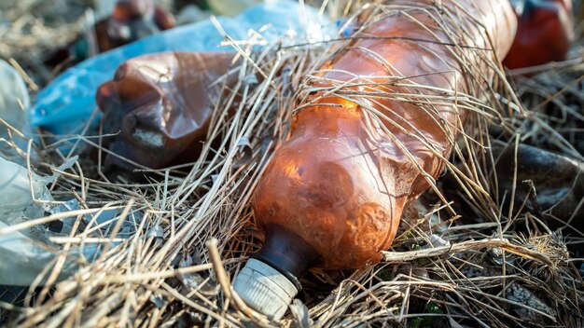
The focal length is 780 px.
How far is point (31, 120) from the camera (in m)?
0.516
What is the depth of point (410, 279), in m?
0.406
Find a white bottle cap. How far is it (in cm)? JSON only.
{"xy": [264, 289], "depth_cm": 37.0}
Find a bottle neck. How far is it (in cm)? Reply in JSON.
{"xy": [287, 253], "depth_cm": 38.0}
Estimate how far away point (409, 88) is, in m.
0.431
